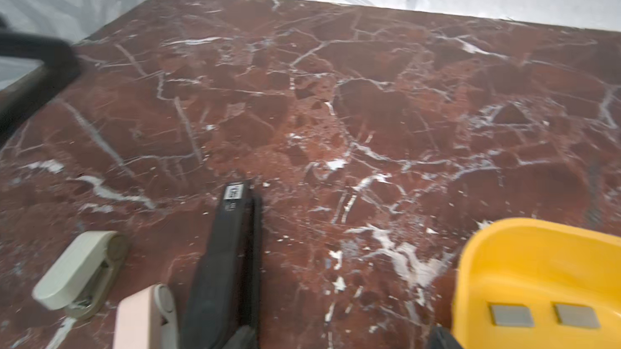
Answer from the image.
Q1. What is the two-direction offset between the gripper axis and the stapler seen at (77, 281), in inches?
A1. left 7.8 inches, down 3.0 inches

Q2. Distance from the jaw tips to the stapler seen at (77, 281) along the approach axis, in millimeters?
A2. 101 millimeters

